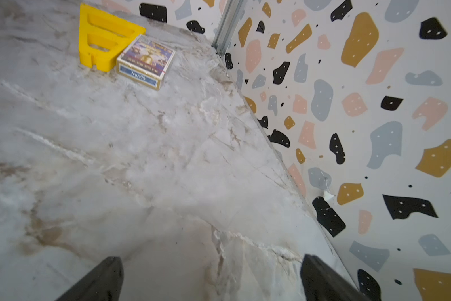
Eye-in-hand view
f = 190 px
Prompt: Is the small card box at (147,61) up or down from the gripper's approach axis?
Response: up

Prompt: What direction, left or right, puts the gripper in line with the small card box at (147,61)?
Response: left

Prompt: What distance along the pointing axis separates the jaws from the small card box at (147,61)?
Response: 9.2 in

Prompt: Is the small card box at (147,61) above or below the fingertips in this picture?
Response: above

